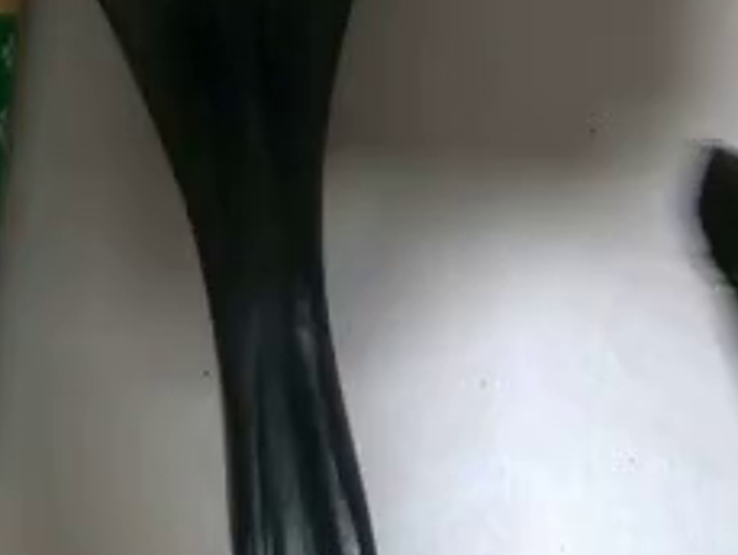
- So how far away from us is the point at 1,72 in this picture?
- 5.6 inches
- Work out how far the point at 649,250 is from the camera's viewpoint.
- 6.7 inches
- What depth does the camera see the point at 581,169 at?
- 6.5 inches
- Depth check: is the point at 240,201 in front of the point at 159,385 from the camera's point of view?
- yep
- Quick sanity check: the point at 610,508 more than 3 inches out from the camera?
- yep
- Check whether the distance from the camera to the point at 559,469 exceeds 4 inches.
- yep
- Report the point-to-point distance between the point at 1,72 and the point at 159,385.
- 2.2 inches
